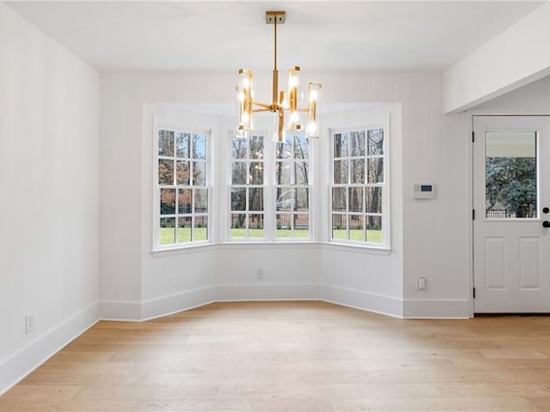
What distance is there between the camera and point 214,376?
295 centimetres

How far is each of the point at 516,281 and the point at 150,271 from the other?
3.99 meters

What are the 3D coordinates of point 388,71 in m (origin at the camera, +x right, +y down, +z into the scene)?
(1.21, -1.44, 4.37)

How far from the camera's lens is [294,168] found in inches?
204

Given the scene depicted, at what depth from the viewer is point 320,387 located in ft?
9.10

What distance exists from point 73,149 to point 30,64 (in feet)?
2.83

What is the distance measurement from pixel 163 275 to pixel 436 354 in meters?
2.85

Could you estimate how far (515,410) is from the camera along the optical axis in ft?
8.18

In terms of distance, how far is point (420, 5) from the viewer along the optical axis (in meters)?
2.90

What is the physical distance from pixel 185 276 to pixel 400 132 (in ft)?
9.52

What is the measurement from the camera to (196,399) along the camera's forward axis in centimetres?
262

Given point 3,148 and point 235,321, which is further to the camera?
point 235,321

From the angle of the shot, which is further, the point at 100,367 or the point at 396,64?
the point at 396,64

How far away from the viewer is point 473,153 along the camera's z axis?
4458mm

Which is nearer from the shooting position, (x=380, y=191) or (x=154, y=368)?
(x=154, y=368)

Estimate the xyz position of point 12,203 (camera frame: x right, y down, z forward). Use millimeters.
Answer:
(-1848, -17, 2894)

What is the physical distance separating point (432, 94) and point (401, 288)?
6.99ft

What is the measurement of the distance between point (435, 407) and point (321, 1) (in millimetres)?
2750

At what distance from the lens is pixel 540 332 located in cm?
394

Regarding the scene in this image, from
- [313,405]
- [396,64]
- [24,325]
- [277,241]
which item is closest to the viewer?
[313,405]

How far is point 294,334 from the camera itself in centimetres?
385

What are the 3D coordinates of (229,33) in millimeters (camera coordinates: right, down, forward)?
(-378, -1421, 3375)

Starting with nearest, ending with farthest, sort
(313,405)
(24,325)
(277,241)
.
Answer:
1. (313,405)
2. (24,325)
3. (277,241)
